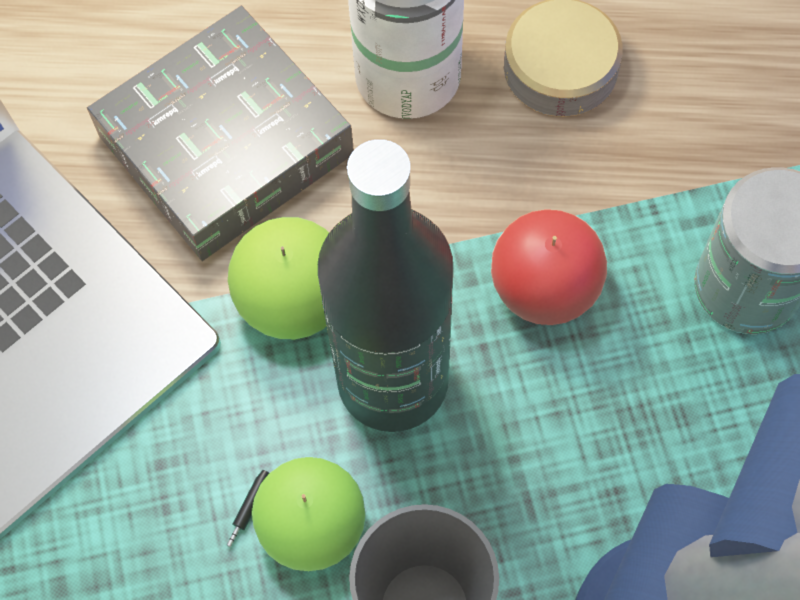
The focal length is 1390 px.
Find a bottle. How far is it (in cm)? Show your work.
Location: (387, 296)
Edges: (320, 286), (452, 286)
Size in the image = 452 - 320 = 132 px
True size ~ 7.3 cm
Depth = focal length * true size / size in the image = 1390 * 7.3 / 132 = 76.9 cm
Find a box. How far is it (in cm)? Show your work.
Location: (222, 131)
Edges: (141, 186), (302, 72)
Size in the image = sqrt((302 - 141)**2 + (186 - 72)**2) = 197 px
True size ~ 14.0 cm
Depth = focal length * true size / size in the image = 1390 * 14.0 / 197 = 98.8 cm
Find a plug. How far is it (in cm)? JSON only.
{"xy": [247, 507], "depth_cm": 90.0}
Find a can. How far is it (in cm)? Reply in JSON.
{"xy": [754, 254], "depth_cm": 85.3}
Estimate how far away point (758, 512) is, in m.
0.654
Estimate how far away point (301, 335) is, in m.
0.920
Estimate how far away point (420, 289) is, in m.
0.745
